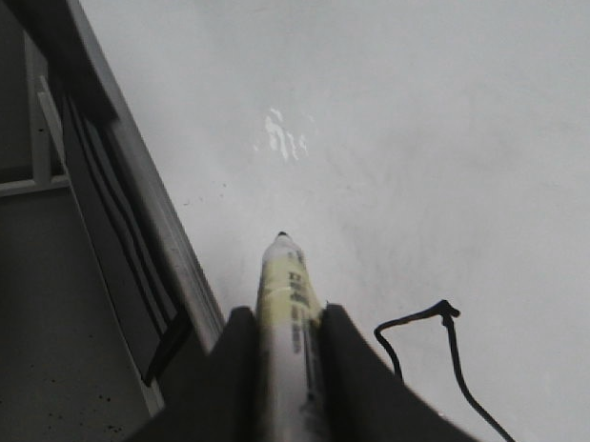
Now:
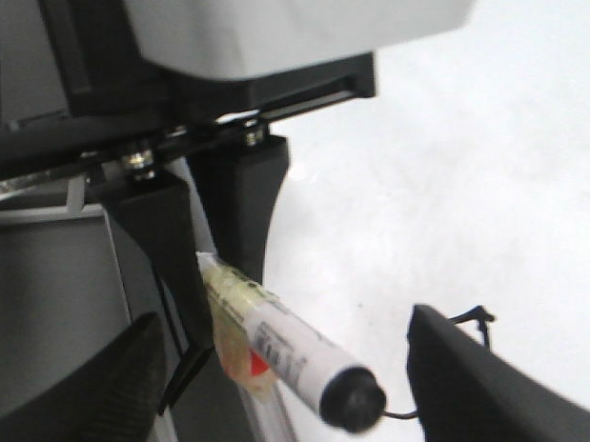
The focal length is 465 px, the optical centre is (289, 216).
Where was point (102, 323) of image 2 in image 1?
[81, 295]
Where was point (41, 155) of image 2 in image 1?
moved
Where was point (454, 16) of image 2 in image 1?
moved
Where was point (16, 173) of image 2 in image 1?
moved
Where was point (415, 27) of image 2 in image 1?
moved
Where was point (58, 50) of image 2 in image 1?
moved
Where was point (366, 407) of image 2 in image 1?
moved
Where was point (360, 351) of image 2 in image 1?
hidden
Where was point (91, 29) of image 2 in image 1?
moved
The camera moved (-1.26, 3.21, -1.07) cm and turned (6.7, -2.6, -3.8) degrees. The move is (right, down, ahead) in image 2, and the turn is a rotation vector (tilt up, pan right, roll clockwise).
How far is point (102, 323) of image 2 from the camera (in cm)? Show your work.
Same point in image 1: (81, 295)
Lens distortion: small
Without the rotation = (81, 295) rotated by (-6.7, 2.6, 3.8) degrees = (94, 337)
Shift in y = 337 - 323 = 14 px
Pixels from centre = 337 - 216 = 121 px
Depth = (focal length × move down - pixels from centre × move ahead) / shift = (465 × 3.21 - 121 × (-1.07)) / 14 = (1492.65 - (-129.47)) / 14 = 1622.12 / 14 = 115.9 cm
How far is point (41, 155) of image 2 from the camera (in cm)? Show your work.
Same point in image 1: it moved, so can't triangulate
Depth ≈ 11.7 cm
